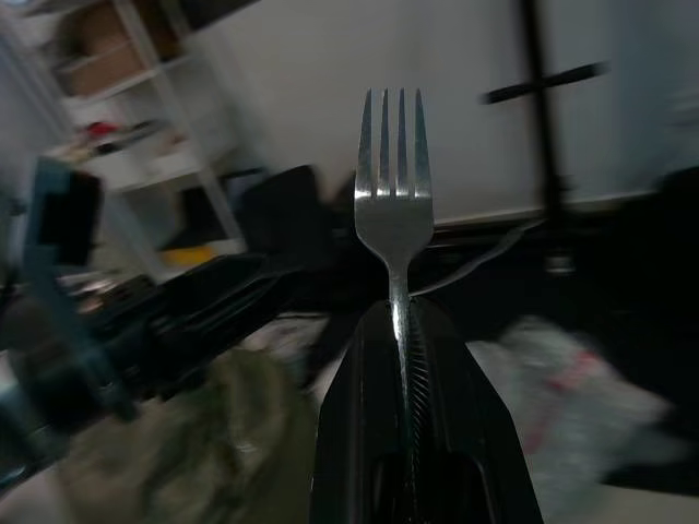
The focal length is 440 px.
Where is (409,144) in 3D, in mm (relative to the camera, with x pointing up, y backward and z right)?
(33, -130, 17)

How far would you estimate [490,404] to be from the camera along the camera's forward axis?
0.07 m

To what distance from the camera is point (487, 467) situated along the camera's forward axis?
0.06 m

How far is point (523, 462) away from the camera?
0.07 metres

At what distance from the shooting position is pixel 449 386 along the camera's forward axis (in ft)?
0.24

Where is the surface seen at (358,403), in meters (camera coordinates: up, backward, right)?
(-0.024, -0.071, 0.002)

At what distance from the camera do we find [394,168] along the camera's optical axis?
0.13 meters

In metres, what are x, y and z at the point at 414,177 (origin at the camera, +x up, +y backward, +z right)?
(0.022, -0.125, 0.018)

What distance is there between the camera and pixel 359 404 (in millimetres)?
71

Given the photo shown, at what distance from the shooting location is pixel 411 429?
2.81 inches

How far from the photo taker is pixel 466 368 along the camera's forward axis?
3.15 inches

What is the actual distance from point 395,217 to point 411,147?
2.5 centimetres

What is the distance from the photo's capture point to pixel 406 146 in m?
0.13
